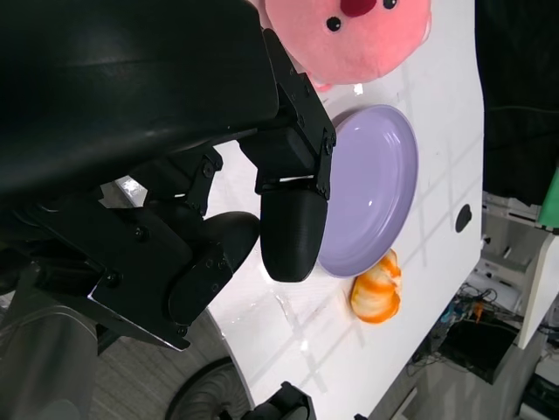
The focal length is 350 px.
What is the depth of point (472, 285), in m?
2.408
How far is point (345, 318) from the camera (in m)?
0.493
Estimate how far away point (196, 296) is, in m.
0.098
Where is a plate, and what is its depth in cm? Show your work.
Pixel: (371, 188)
Endpoints: (359, 274), (383, 105)
Apparent size = sqrt((383 - 359)^2 + (274 - 105)^2) = 171 px
Physical size ≈ 20.7 cm
Distance = focal length * physical size / apparent size = 350 * 20.7 / 171 = 42.4 cm
